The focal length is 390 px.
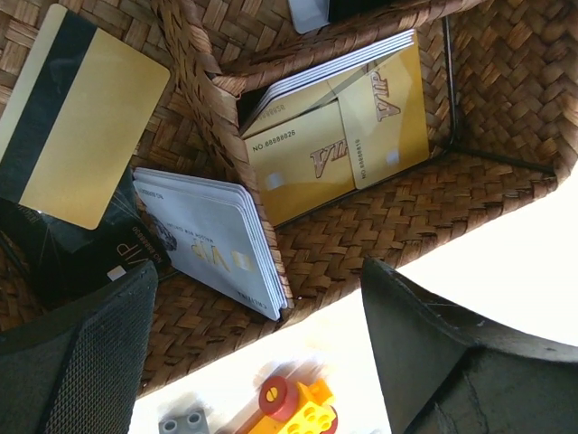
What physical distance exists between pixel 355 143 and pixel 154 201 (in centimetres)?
11.7

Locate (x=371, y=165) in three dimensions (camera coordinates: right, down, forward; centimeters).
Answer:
(4.9, -3.1, 23.9)

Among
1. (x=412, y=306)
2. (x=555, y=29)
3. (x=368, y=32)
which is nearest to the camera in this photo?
(x=412, y=306)

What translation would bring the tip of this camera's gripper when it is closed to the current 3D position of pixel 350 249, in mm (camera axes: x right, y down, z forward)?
(41, -4, 46)

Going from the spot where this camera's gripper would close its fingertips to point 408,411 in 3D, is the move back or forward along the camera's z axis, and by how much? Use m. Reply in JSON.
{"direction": "back", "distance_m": 0.044}

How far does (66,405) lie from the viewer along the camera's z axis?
74mm

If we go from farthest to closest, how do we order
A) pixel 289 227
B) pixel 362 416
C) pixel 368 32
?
pixel 362 416, pixel 289 227, pixel 368 32

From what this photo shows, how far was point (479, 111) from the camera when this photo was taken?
232 mm

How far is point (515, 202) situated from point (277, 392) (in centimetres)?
18.7

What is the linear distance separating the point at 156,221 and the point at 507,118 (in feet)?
0.636

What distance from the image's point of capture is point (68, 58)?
0.531ft

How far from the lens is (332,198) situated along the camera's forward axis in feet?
0.776

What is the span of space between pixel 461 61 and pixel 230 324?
19.4 centimetres

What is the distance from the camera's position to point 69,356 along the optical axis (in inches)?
2.97

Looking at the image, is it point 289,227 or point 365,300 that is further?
point 289,227

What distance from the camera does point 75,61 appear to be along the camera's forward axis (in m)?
0.163

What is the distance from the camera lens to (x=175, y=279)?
0.711 ft

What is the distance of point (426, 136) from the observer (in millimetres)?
247

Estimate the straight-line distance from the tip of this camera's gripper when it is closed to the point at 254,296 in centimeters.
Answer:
1.8

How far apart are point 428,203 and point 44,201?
0.630 feet

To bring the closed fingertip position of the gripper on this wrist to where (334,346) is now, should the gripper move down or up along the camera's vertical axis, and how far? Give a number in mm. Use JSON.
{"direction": "down", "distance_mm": 76}

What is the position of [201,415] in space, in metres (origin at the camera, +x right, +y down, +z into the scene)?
(-0.060, 0.135, 0.261)

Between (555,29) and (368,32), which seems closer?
(368,32)

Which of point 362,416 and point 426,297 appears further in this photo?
point 362,416

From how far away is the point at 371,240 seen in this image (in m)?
0.195

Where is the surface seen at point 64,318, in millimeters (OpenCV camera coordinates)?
(-52, 23, 86)
